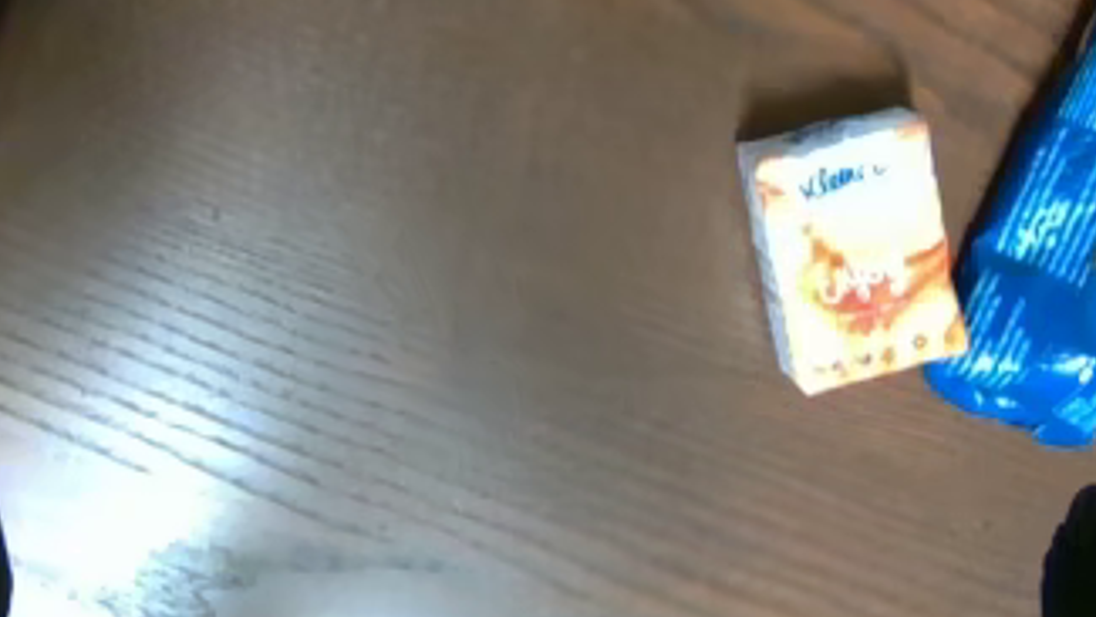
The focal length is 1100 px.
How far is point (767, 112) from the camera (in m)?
0.34
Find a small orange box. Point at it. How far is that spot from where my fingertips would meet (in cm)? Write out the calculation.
Where the fingertips would meet: pixel (509, 545), depth ~ 9.5 cm
Small orange box: pixel (838, 177), depth ~ 31.2 cm
Ahead = object depth - fingertip depth = 31.2 - 9.5 = 21.7 cm
Right of the fingertips ~ 9.1 cm
Down from the fingertips ~ -2.8 cm
Distance = sqrt(ahead**2 + right**2 + down**2) = sqrt(21.7**2 + 9.1**2 + (-2.8)**2) = 23.7 cm
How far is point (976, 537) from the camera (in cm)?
36.2
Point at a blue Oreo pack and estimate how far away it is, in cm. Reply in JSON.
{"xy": [1063, 271], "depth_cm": 33.1}
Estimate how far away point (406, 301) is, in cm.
32.8
